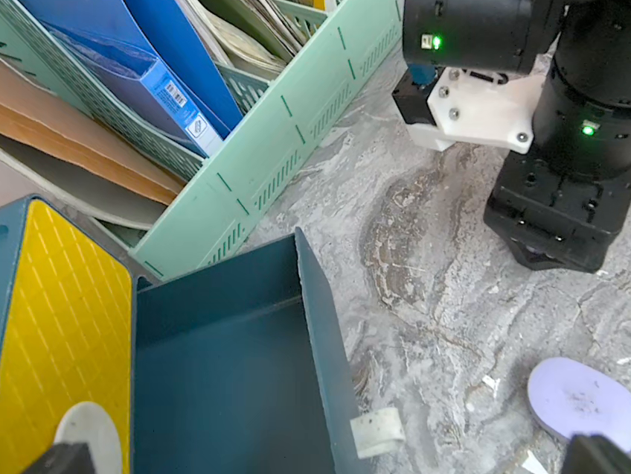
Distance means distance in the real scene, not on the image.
the spot at <438, 263> / the spot at <530, 96> distance:
14.2 cm
direct distance the spot at <508, 452>–the spot at <481, 442>:
1.6 cm
the spot at <17, 451> observed depth:
16.4 cm
the spot at <438, 263> vs the spot at <481, 442> nearer:
The spot at <481, 442>
